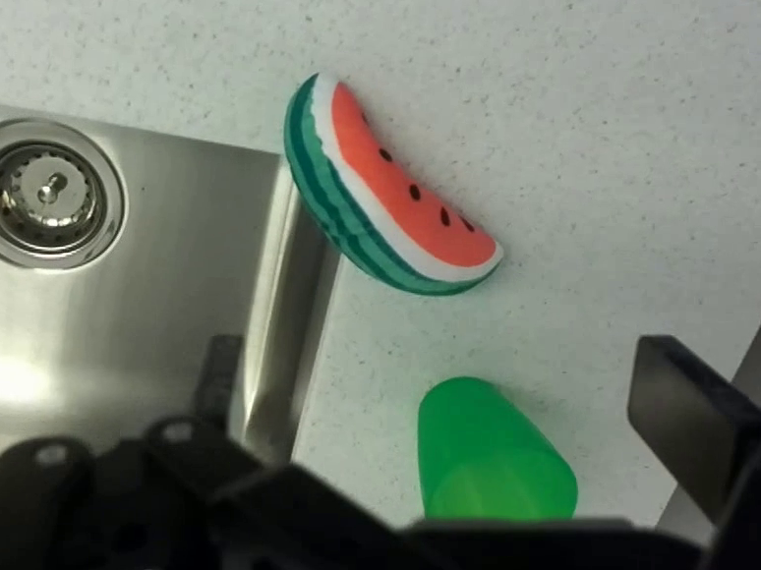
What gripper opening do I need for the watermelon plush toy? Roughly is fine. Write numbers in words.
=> five centimetres
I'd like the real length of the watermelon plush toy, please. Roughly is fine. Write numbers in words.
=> twelve centimetres
